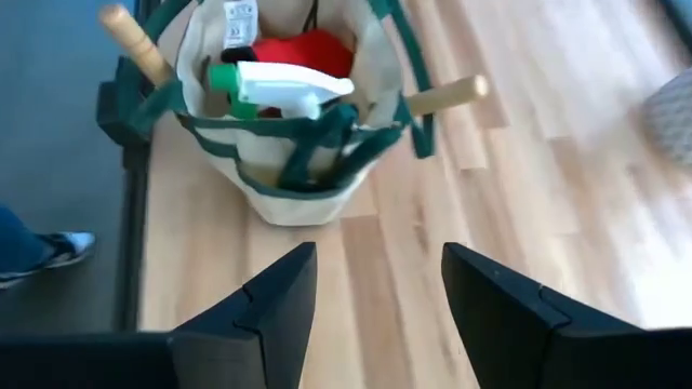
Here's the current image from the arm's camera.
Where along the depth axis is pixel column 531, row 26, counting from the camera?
Seen from the camera, pixel column 531, row 26 lies at a depth of 19.6 inches.
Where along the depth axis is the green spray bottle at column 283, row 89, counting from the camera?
Seen from the camera, the green spray bottle at column 283, row 89 lies at a depth of 8.5 inches.
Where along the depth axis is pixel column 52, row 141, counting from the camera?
Seen from the camera, pixel column 52, row 141 lies at a depth of 47.4 inches.
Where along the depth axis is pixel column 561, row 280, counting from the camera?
Seen from the camera, pixel column 561, row 280 lies at a depth of 14.2 inches.
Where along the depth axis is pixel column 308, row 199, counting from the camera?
Seen from the camera, pixel column 308, row 199 lies at a depth of 10.5 inches.
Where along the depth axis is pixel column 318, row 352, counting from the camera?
Seen from the camera, pixel column 318, row 352 lies at a depth of 12.1 inches.
